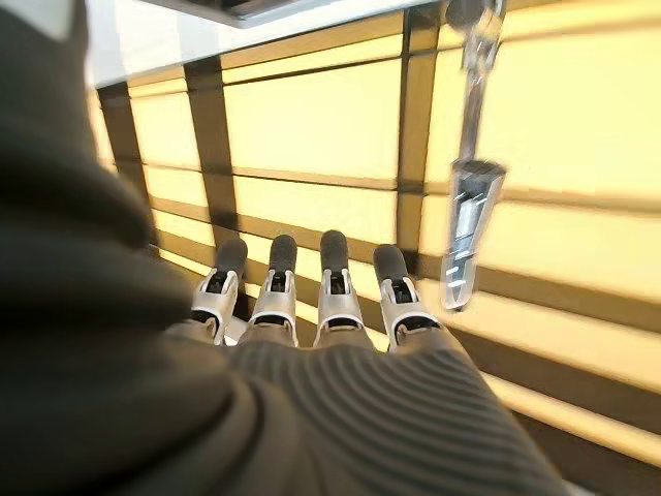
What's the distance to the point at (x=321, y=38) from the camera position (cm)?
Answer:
Around 54.0cm.
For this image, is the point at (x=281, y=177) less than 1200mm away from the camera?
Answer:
yes
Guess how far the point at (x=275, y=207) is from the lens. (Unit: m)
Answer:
Somewhere near 0.826m.
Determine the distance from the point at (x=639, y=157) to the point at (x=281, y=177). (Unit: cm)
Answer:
Straight line: 62.4cm.
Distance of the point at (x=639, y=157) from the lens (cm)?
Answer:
Looks like 36.6cm.
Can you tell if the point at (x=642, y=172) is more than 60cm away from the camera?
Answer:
no
